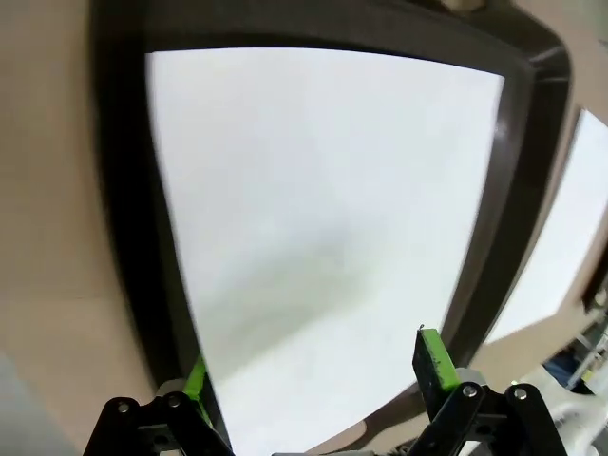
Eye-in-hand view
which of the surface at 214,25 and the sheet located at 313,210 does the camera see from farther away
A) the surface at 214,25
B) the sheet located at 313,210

B

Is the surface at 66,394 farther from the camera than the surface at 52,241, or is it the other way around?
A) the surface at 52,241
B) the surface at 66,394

B

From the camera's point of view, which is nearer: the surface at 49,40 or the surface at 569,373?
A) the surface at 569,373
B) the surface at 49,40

B

